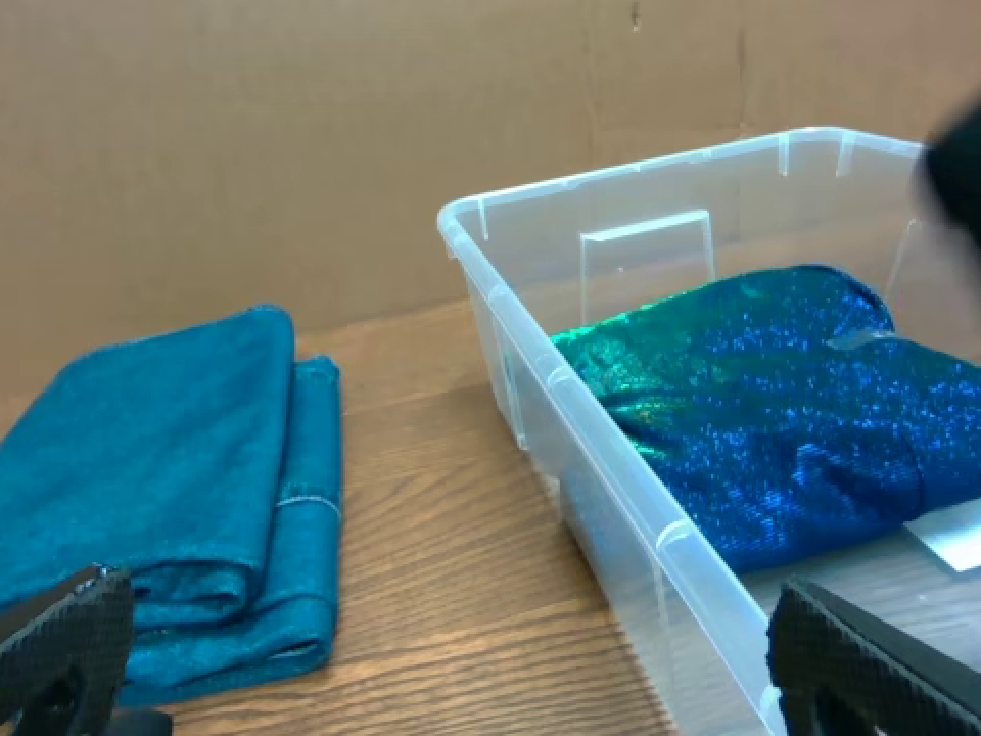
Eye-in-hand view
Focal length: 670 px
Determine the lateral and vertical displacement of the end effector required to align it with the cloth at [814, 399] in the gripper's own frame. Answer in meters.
0.173 right, 0.078 down

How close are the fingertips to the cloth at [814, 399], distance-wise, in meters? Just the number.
0.278

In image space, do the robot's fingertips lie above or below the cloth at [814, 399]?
below

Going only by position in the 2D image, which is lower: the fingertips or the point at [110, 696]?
the point at [110, 696]

